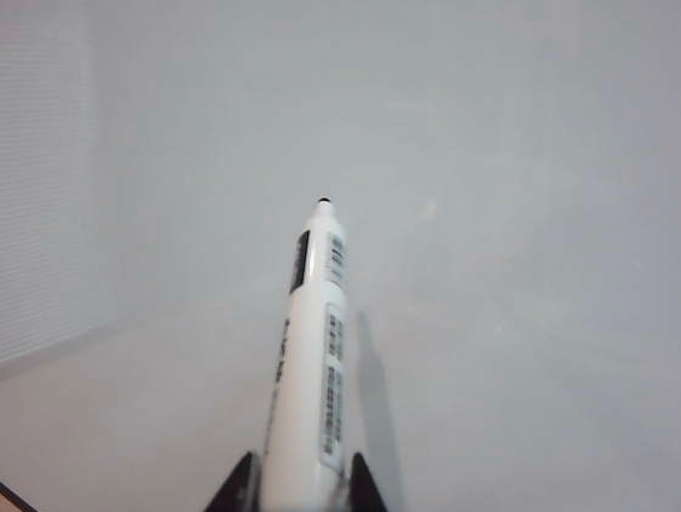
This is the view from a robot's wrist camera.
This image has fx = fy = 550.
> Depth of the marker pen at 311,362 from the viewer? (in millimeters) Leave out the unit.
118
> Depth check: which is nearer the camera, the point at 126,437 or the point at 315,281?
point at 315,281
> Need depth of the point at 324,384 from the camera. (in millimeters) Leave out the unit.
114
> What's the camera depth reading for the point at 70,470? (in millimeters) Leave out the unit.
539
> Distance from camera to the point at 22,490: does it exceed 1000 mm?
no
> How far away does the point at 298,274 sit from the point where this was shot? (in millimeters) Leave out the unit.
148
